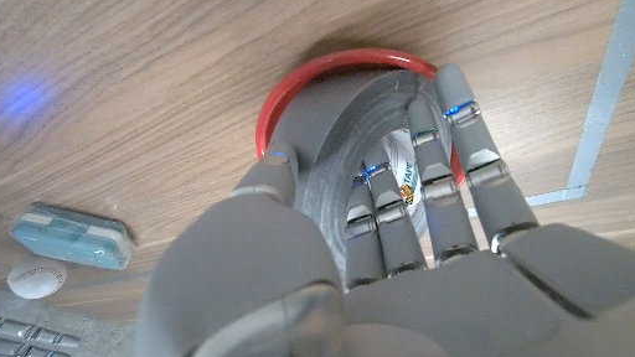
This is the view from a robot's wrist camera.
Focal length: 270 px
**Question:** Depth reading at point <111, 316>?
[A] 89 centimeters [B] 580 centimeters [C] 166 centimeters [D] 311 centimeters
**Answer:** A

**Question:** How far off is point <598, 6> from point <217, 40>?
[A] 25 centimeters [B] 55 centimeters [C] 11 centimeters
**Answer:** A

**Question:** Distance between point <163, 187> and point <300, 8> please
[A] 57 centimeters [B] 27 centimeters
**Answer:** B

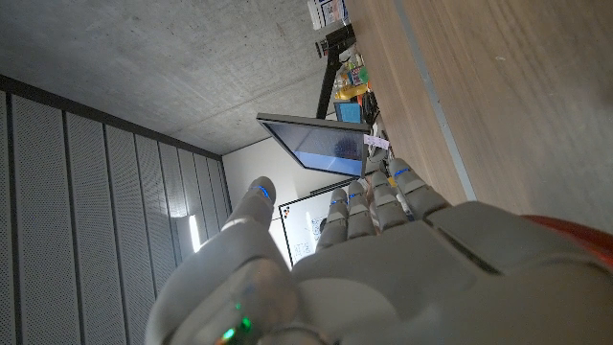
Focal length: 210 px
**Question:** Depth reading at point <169, 232>?
[A] 850 centimeters [B] 284 centimeters [C] 491 centimeters [D] 164 centimeters
**Answer:** D

**Question:** How far off is point <65, 127> from point <179, 42>?
[A] 81 centimeters [B] 9 centimeters [C] 18 centimeters [D] 38 centimeters
**Answer:** A

**Question:** Distance between point <95, 260> and point <148, 142> please
[A] 89 centimeters [B] 175 centimeters [C] 45 centimeters [D] 345 centimeters
**Answer:** A

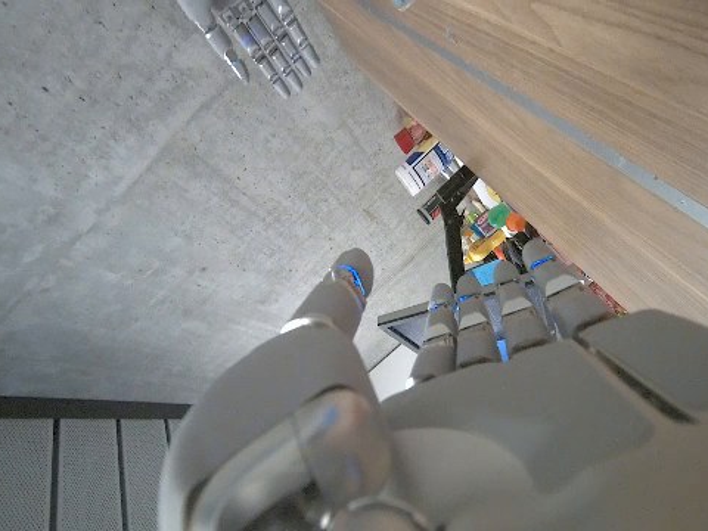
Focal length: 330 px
**Question:** Depth reading at point <161, 365>?
[A] 215 centimeters [B] 151 centimeters
**Answer:** B

**Question:** How far off is point <9, 441> from point <24, 412>?
[A] 51 centimeters [B] 111 centimeters [C] 23 centimeters [D] 11 centimeters
**Answer:** D

**Question:** Distance between point <114, 457> and point <40, 506> please
[A] 17 centimeters [B] 24 centimeters
**Answer:** B

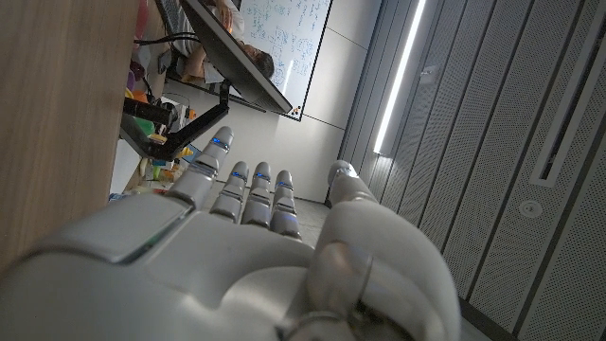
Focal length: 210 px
**Question:** Depth reading at point <442, 184>?
[A] 235 centimeters [B] 136 centimeters
**Answer:** B

**Question:** How far off is point <439, 52> from point <66, 34>?
[A] 397 centimeters [B] 196 centimeters
**Answer:** B

**Question:** Distance between point <494, 131> and point <187, 106> please
[A] 222 centimeters [B] 379 centimeters [C] 1104 centimeters [D] 647 centimeters
**Answer:** A

